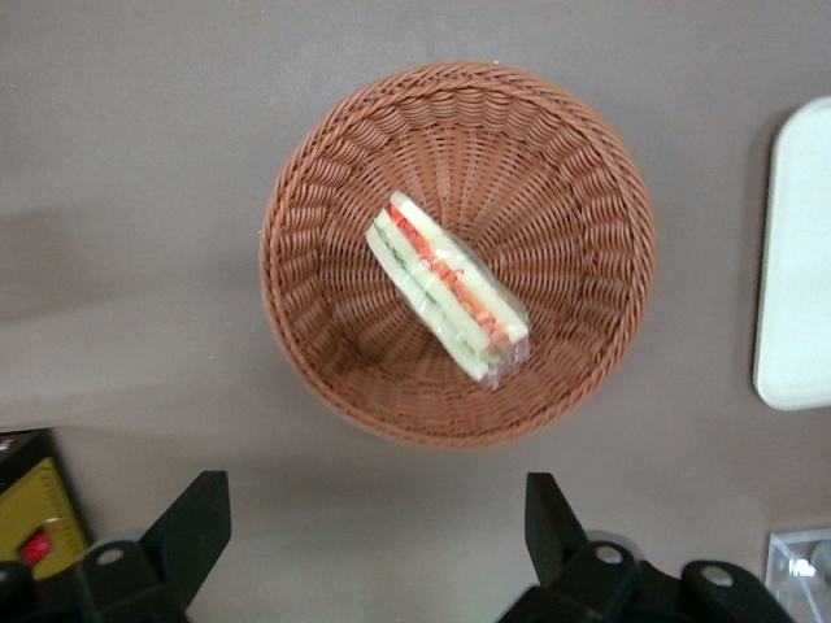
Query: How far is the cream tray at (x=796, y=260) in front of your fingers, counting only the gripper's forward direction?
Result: 275 millimetres.
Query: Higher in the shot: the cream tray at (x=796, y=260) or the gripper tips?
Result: The cream tray at (x=796, y=260).
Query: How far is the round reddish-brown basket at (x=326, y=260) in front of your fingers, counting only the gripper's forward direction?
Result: 260 millimetres.
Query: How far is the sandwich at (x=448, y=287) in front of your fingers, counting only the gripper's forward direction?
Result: 182 millimetres.
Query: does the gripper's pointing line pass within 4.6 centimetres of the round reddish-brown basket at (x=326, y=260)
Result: No.
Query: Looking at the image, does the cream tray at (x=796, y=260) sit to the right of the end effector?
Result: Yes.
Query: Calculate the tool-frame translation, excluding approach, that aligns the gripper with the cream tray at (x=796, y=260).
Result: Right: 336 millimetres, up: 57 millimetres.
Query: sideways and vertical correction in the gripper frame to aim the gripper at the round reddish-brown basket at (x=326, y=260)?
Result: Left: 62 millimetres, up: 58 millimetres.
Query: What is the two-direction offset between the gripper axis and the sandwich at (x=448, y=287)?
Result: Right: 33 millimetres, up: 43 millimetres.
